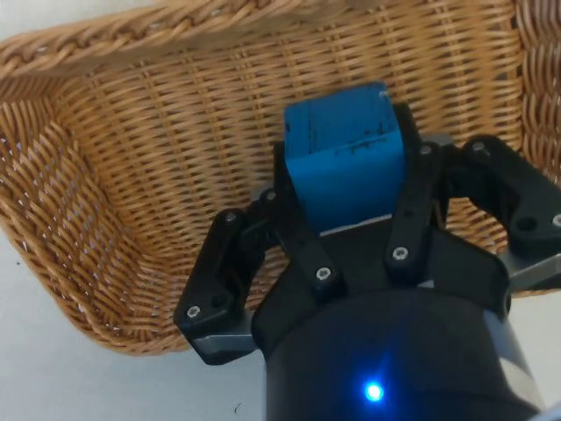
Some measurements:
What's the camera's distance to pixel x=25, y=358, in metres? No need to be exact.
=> It's 0.44 m away.
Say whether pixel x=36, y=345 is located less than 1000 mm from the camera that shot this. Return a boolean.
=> True
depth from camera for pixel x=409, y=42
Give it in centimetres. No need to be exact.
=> 26 cm, roughly.
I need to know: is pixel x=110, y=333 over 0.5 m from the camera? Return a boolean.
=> False
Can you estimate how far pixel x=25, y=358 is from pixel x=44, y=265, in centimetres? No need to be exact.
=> About 20 cm, straight-line.
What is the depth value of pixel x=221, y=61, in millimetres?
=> That's 269 mm.
